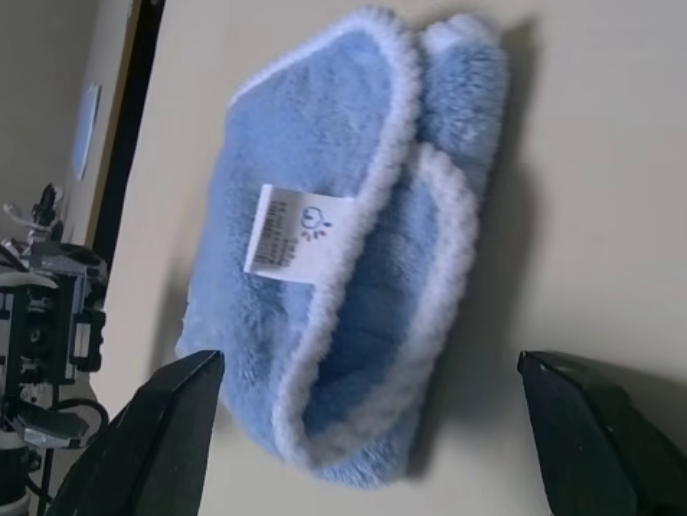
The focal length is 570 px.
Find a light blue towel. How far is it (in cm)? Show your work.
Pixel: (408, 136)
Edge pixels: (290, 462), (386, 12)
Size in the image = √((386 - 290)² + (462 - 12)²) = 460 px
Actual size ≈ 13.2 cm
Distance = focal length × actual size / size in the image = 570 × 13.2 / 460 = 16.4 cm
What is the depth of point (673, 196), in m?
0.10
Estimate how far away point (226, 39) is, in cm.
40.4
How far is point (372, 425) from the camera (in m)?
0.15
